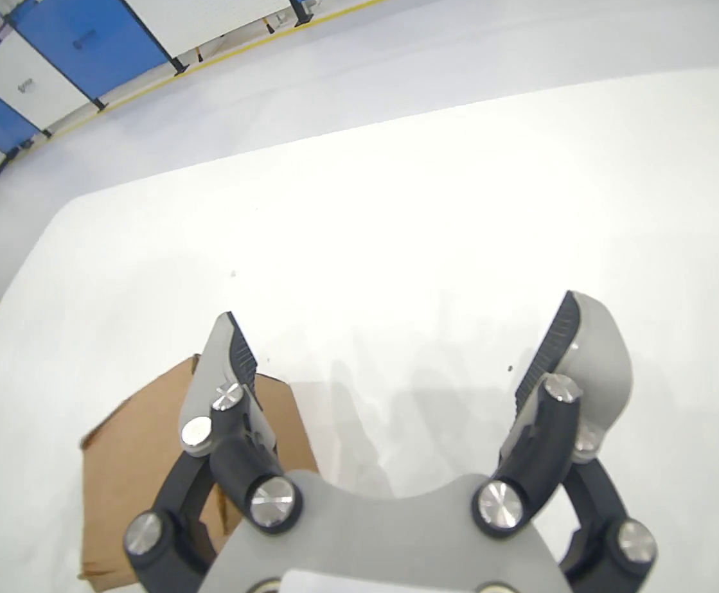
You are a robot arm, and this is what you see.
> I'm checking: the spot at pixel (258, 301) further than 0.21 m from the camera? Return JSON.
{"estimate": true}
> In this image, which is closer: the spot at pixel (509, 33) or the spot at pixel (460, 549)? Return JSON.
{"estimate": "spot at pixel (460, 549)"}
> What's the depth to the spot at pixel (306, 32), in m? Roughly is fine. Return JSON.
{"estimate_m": 2.5}
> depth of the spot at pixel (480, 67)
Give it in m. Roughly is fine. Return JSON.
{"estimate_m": 1.5}
